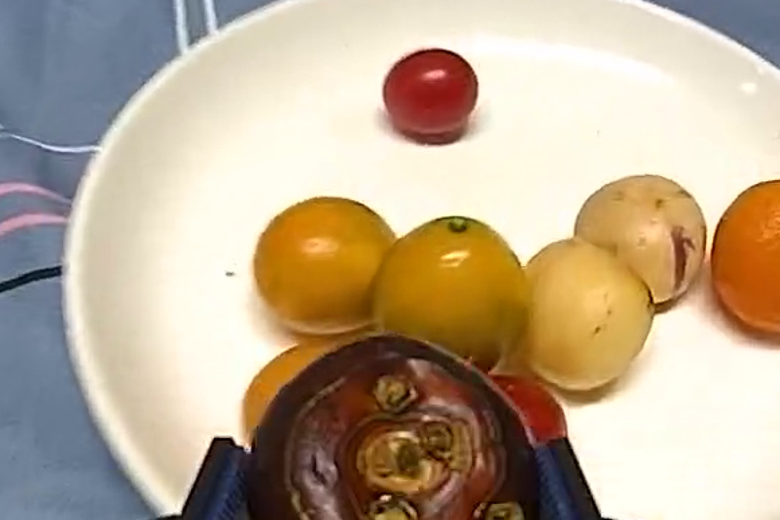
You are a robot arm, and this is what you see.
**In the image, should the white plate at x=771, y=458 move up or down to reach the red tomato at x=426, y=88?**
Up

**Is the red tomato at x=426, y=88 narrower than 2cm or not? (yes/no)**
No

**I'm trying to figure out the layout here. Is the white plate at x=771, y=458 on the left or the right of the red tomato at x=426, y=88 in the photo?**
Right

